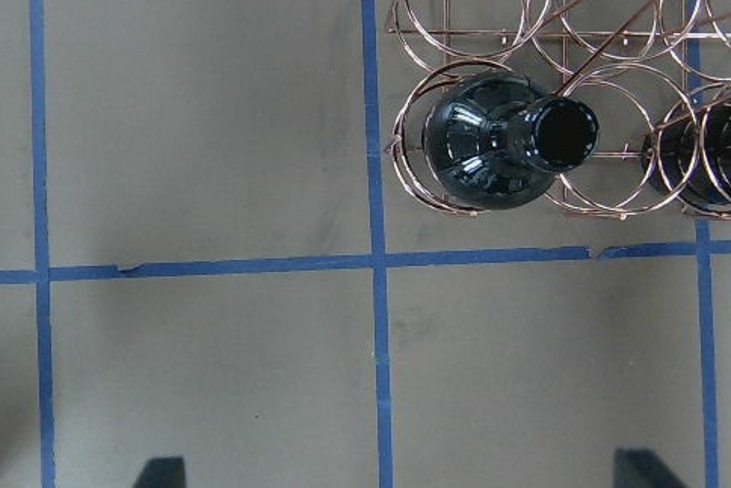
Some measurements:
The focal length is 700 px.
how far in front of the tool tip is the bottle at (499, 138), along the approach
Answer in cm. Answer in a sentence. The gripper's remaining advance to be level with the bottle at (499, 138) is 16.2 cm.
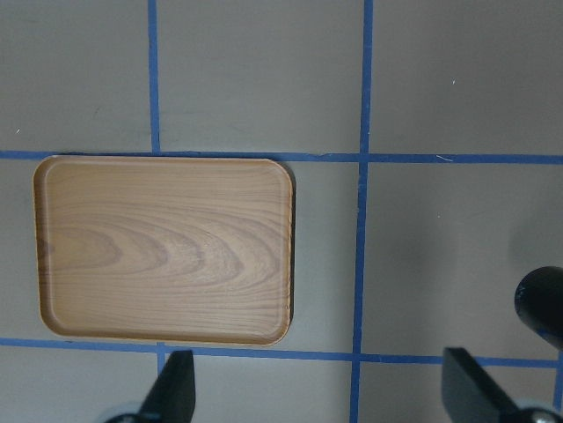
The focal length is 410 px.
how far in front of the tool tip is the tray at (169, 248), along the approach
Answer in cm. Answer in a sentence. The gripper's remaining advance to be level with the tray at (169, 248) is 33.4 cm.
